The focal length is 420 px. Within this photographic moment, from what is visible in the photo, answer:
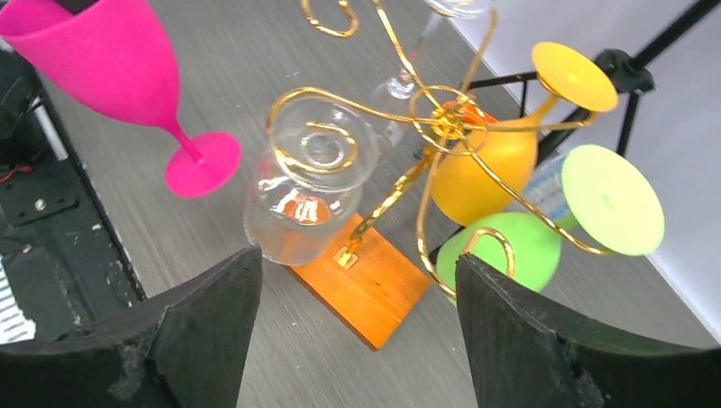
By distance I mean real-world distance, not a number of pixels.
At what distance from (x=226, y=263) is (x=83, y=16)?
20.0 centimetres

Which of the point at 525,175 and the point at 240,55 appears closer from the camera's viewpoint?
the point at 525,175

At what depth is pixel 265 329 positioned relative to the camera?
1.615ft

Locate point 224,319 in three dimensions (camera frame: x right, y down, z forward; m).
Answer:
(-0.036, 0.031, 0.111)

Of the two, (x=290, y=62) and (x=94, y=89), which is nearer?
(x=94, y=89)

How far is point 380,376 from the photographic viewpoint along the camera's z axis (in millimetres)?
502

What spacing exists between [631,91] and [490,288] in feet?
1.576

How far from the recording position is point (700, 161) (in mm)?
620

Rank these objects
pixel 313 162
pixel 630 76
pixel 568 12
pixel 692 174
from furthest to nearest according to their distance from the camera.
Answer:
1. pixel 568 12
2. pixel 692 174
3. pixel 630 76
4. pixel 313 162

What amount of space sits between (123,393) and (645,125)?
788 millimetres

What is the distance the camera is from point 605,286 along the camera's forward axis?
659 millimetres

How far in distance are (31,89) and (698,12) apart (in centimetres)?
66.7

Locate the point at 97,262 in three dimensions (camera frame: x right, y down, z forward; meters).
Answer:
(-0.301, 0.067, 0.475)

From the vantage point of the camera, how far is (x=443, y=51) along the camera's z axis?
0.813 metres

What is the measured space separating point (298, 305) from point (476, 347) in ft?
1.374

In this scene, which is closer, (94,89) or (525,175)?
(94,89)

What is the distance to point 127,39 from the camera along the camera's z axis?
0.256m

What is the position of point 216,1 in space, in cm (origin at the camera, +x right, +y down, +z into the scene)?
(-24.4, -34.3, 71.0)

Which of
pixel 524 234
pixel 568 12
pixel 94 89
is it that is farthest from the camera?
pixel 568 12

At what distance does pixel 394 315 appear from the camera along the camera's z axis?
0.520 metres

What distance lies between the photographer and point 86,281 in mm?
463

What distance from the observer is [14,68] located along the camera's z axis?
16.42 inches

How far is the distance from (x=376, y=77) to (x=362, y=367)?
0.478m
